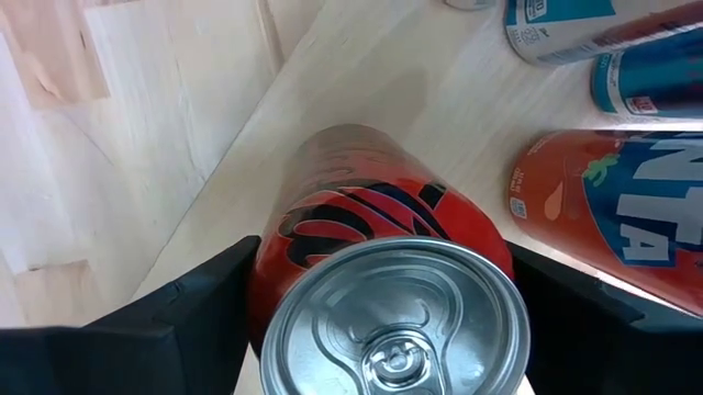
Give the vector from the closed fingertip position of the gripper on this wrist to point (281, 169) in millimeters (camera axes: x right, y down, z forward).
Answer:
(-46, -32, 76)

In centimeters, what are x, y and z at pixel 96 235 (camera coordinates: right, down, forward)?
(-15.7, 2.5, 21.9)

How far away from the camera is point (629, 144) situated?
14.2 cm

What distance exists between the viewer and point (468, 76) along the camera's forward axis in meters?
0.192

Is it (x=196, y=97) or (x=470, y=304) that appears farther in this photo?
(x=196, y=97)

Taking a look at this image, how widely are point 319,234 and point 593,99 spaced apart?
207 millimetres

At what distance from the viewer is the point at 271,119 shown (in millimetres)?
180

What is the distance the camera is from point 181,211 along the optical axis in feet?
0.736

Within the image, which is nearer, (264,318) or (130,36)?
(264,318)

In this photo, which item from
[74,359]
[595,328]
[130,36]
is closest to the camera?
[74,359]

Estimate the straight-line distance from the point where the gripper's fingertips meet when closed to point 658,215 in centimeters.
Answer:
9.1

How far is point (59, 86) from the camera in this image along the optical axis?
202mm

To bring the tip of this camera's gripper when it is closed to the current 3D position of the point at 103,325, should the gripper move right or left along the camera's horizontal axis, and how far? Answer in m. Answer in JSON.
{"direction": "left", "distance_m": 0.050}

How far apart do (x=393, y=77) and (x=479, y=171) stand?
0.072 metres

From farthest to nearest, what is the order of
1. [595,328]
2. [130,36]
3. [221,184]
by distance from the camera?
[130,36] → [221,184] → [595,328]

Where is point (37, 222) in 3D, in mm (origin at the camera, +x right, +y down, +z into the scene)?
(-188, 17, 213)

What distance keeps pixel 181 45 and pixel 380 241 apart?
0.659ft

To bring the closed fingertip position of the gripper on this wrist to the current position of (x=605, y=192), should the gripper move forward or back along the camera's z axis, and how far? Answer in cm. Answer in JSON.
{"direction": "forward", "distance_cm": 2.6}

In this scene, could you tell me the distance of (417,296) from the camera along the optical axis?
7.0 cm

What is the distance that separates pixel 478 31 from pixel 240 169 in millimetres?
145

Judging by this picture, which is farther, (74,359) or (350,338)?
(350,338)

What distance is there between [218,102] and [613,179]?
8.06 inches

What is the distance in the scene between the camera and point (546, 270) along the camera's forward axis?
0.080 metres

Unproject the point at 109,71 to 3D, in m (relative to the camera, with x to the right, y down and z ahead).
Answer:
(-0.139, -0.071, 0.205)

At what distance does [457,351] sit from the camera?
2.89 inches

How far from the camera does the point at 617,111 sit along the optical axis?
19.2 cm
